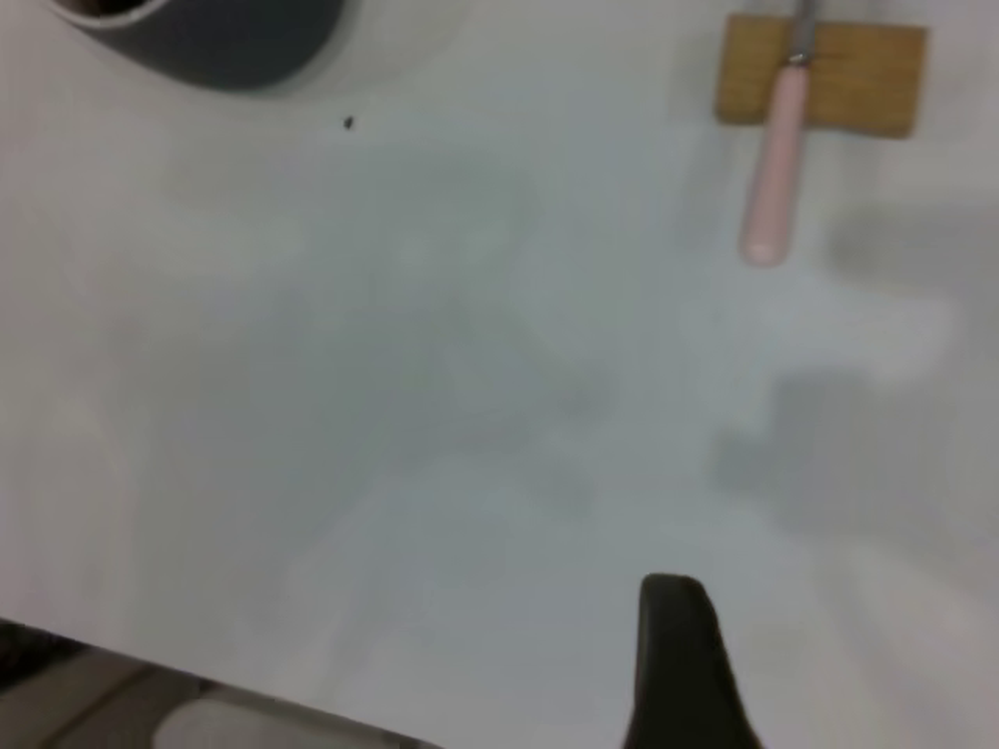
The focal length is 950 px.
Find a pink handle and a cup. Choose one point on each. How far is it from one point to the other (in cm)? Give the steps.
Pink handle: pixel (771, 198), depth ~ 29.4 cm
Cup: pixel (206, 42), depth ~ 33.1 cm
Offset in the image plane ~ 19.4 cm
Depth offset = 33.1 - 29.4 = 3.7 cm
Total distance = sqrt(offset in the image plane**2 + depth offset**2) = sqrt(19.4**2 + 3.7**2) = 19.7 cm
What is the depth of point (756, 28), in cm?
31.0
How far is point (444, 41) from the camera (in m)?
0.366
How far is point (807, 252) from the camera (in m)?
0.331
